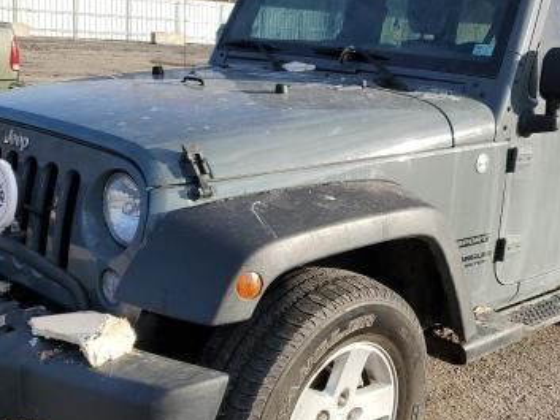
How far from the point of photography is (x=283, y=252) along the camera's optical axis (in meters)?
2.35

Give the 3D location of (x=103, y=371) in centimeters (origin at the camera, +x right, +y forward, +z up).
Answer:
(-45, 225, -42)

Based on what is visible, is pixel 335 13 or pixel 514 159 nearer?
pixel 514 159

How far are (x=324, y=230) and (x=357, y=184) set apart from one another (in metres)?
0.40

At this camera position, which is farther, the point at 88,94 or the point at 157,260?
the point at 88,94

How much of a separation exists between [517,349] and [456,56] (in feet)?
6.07

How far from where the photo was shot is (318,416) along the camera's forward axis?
2680mm

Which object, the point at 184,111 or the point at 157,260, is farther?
the point at 184,111

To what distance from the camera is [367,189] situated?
9.13 ft

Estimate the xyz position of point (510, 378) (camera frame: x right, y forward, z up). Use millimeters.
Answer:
(1146, 4210, -838)

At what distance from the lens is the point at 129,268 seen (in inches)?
93.4

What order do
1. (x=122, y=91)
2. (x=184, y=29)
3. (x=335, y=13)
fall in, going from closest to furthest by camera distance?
1. (x=122, y=91)
2. (x=335, y=13)
3. (x=184, y=29)

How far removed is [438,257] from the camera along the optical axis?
9.46ft

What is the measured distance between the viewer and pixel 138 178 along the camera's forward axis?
2.46m

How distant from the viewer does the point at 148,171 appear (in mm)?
2443

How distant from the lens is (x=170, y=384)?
220 cm

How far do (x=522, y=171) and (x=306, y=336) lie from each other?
4.68 feet

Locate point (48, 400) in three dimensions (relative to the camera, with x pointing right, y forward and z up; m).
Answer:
(-0.60, 2.28, -0.50)

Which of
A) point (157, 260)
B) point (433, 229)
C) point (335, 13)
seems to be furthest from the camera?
point (335, 13)

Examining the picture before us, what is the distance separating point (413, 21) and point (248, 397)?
6.42 ft

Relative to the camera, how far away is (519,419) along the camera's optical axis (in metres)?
3.77

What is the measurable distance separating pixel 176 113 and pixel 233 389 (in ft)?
3.14

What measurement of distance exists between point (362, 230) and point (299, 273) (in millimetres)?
231
